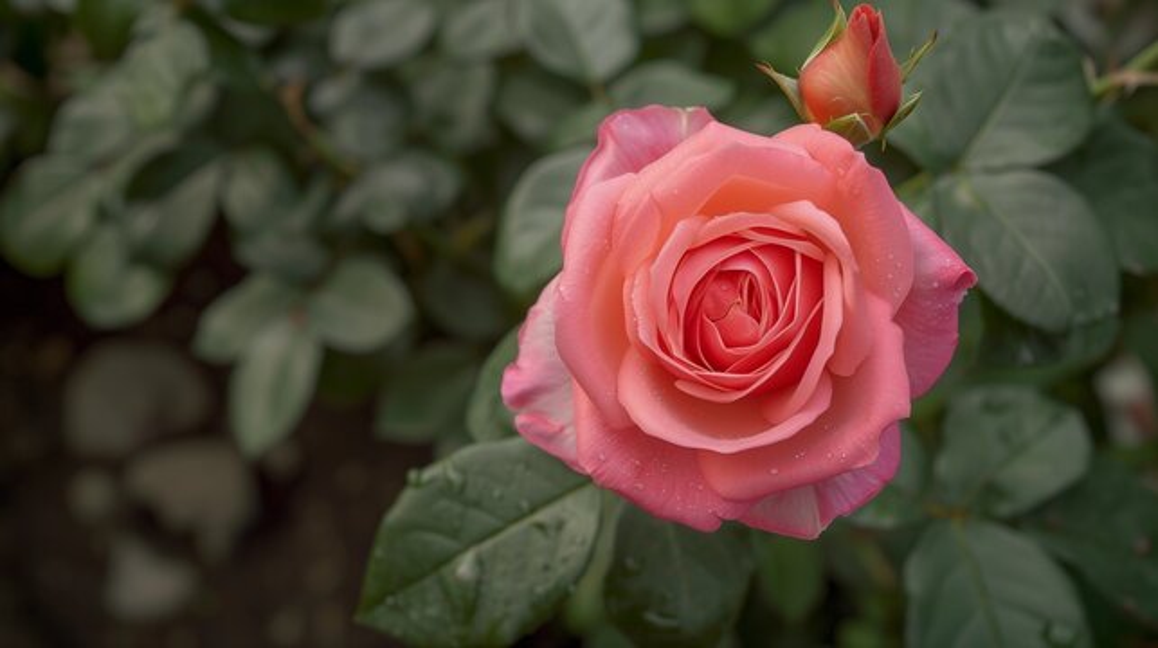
**Question:** gripper aperture needed for the rose bloom @ (733, 323)?
**Answer:** That'd be about 92 mm.

**Question:** narrower than 26 mm, the green leaf @ (998, 98)? Reply YES or NO.
**Answer:** NO.

**Question:** Ranking the outer rose petal @ (542, 384) and the green leaf @ (998, 98) by distance from the camera, which comes out farther?
**Answer:** The green leaf is farther.

